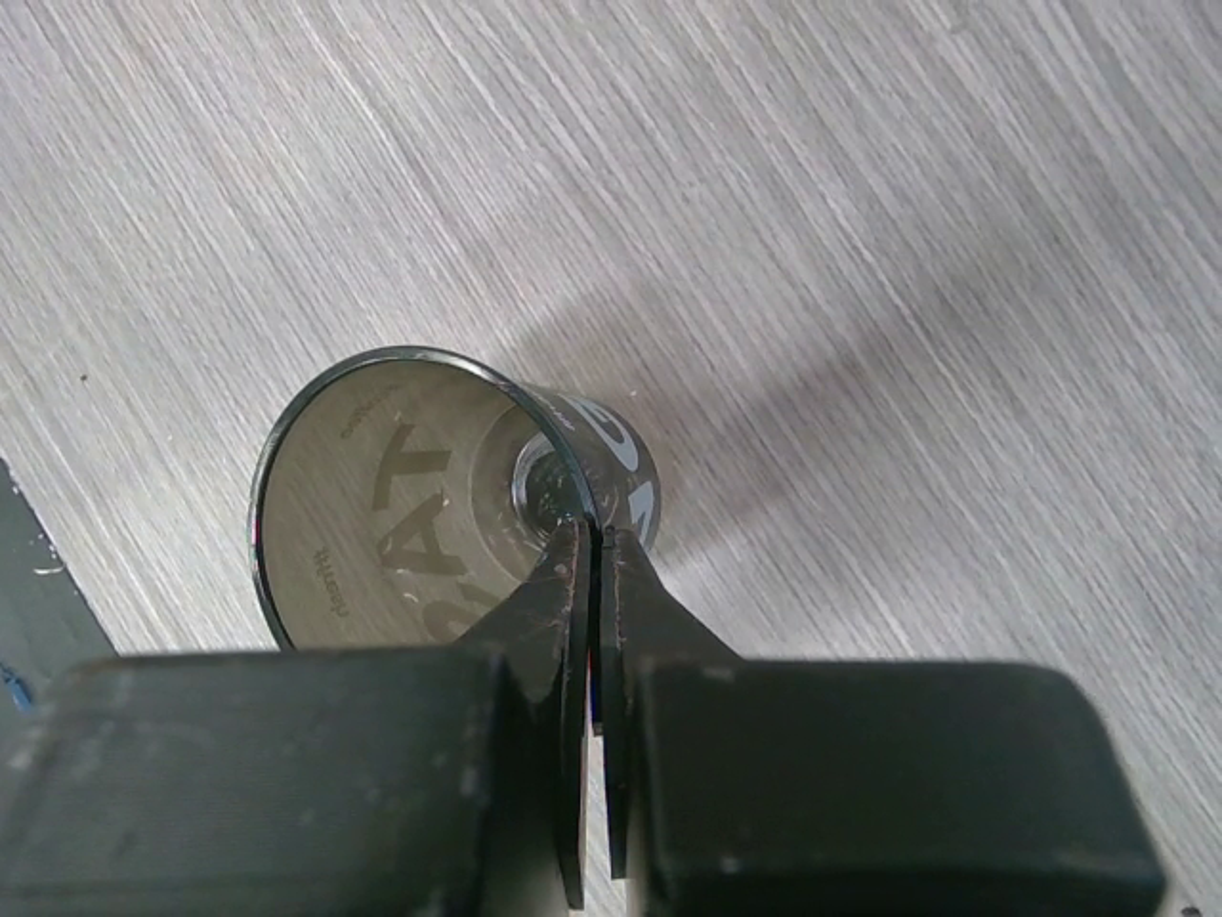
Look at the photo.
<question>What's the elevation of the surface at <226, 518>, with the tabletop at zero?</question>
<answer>0.0 cm.</answer>
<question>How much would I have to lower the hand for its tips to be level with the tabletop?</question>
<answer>9.3 cm.</answer>
